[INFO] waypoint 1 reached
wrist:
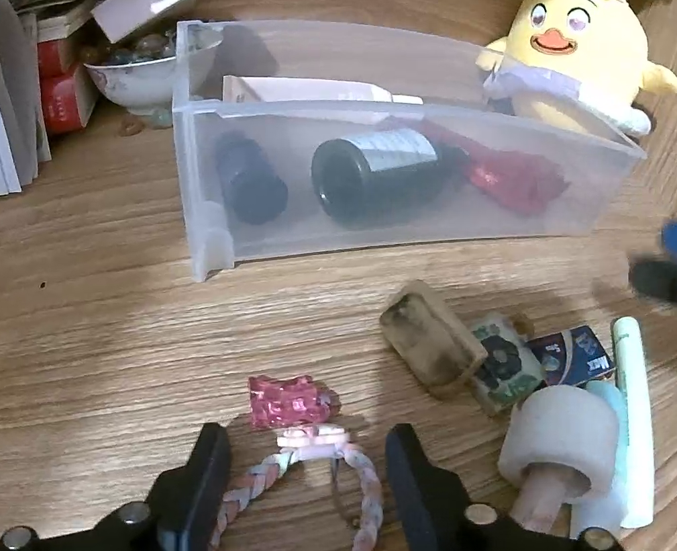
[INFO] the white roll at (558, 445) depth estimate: 10 cm
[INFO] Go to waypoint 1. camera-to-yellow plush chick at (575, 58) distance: 28 cm
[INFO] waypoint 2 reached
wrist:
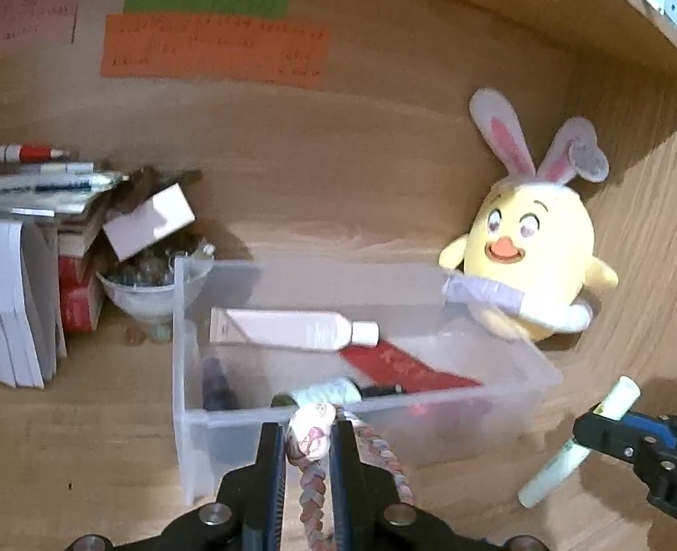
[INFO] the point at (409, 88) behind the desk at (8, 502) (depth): 24 cm
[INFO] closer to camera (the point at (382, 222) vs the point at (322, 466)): the point at (322, 466)
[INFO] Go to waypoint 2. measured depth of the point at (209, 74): 33 cm
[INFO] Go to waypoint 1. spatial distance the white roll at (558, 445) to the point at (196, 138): 14 cm
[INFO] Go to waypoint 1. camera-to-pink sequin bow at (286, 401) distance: 13 cm
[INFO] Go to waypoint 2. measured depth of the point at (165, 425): 25 cm
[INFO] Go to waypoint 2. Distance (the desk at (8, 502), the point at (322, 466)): 21 cm
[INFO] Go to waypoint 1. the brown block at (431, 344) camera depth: 14 cm
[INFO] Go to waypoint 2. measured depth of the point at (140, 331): 32 cm
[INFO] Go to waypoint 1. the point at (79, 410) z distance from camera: 12 cm
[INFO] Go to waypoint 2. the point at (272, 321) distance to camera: 33 cm
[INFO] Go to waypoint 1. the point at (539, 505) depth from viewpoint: 10 cm
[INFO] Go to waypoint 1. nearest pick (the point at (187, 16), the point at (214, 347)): the point at (214, 347)
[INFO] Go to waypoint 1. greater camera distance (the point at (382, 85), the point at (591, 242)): the point at (382, 85)
